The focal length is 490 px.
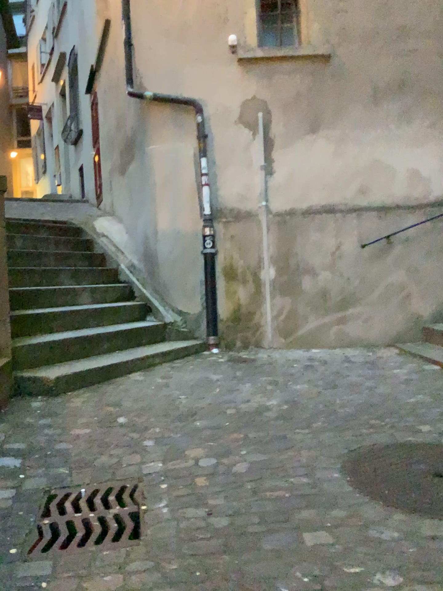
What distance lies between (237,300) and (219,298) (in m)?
0.18

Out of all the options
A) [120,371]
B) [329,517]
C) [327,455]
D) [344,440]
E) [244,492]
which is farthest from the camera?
[120,371]

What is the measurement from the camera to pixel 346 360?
3854mm

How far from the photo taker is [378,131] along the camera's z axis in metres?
4.79

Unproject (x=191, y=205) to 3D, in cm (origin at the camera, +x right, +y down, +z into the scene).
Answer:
(-29, -82, 477)

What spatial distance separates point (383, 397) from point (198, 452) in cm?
127

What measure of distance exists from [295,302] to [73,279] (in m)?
2.13

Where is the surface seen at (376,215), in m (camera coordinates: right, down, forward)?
(1.51, -0.72, 4.70)

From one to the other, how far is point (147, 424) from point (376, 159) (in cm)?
351

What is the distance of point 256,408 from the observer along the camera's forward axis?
2822 mm

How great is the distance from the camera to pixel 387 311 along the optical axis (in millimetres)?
4613

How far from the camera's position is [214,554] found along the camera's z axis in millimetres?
1435

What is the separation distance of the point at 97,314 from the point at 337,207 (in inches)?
97.7

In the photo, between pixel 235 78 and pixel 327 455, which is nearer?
pixel 327 455

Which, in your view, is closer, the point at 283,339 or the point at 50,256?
the point at 283,339

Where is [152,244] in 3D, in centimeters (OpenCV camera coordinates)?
(-69, -45, 491)

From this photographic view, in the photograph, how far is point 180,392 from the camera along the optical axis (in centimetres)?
318

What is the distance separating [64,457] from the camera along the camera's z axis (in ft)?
7.30

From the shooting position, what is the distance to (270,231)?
4703mm

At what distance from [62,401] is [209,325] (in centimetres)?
190

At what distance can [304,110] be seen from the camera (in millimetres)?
4828

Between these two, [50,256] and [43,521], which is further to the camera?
[50,256]

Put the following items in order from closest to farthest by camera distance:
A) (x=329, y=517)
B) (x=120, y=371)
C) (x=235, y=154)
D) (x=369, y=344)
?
(x=329, y=517) → (x=120, y=371) → (x=369, y=344) → (x=235, y=154)
